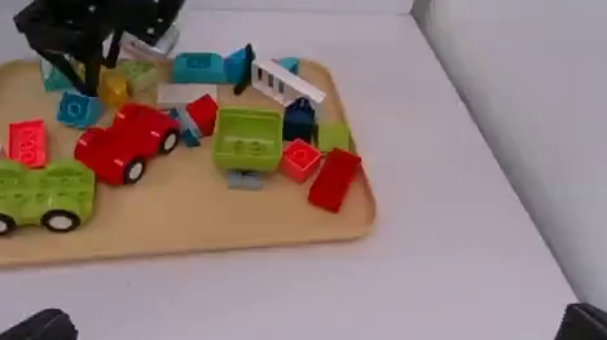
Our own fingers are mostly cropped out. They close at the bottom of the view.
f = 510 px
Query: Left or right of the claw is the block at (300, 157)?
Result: Left.
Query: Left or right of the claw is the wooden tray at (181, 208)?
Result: Left.
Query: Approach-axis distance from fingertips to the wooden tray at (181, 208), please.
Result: 32.4 centimetres.
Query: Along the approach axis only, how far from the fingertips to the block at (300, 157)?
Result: 38.3 centimetres.
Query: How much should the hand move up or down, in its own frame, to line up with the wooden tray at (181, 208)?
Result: 17.9 centimetres down.
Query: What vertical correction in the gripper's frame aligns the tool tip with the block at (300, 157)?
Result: 15.6 centimetres down.
